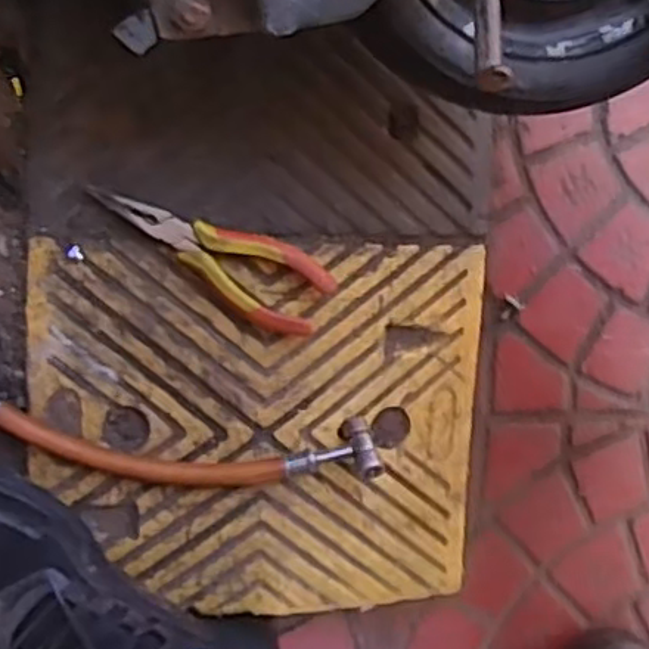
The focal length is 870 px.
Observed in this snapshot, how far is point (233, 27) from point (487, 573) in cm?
43.3

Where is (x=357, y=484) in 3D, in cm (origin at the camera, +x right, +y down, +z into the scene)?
(2.0, 10.5, 59.4)

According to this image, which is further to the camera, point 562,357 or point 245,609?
point 562,357

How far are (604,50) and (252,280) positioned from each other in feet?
0.78

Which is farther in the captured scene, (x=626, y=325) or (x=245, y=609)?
(x=626, y=325)

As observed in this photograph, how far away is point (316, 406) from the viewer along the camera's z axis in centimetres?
56.9

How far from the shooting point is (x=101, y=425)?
553 mm

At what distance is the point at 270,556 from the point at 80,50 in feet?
1.12

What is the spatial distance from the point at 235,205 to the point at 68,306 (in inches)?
4.81

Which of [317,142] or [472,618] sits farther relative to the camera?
[472,618]

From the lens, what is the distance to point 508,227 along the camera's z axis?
2.019ft

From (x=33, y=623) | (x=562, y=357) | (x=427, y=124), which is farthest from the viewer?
(x=562, y=357)

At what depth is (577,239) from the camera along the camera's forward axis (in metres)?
0.63

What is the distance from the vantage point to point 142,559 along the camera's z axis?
0.57 meters

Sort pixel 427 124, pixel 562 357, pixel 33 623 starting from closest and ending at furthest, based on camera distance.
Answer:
pixel 33 623, pixel 427 124, pixel 562 357

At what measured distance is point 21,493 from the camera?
0.53m

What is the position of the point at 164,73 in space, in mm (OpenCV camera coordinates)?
(-97, -152, 512)

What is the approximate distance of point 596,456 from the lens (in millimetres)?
668

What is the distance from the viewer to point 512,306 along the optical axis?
624mm

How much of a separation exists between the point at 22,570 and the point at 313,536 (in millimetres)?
186

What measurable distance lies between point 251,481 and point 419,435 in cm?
12.2

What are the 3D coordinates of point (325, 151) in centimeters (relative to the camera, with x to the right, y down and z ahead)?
(-0.1, -11.0, 54.7)

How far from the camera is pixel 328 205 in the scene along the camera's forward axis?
1.814 feet
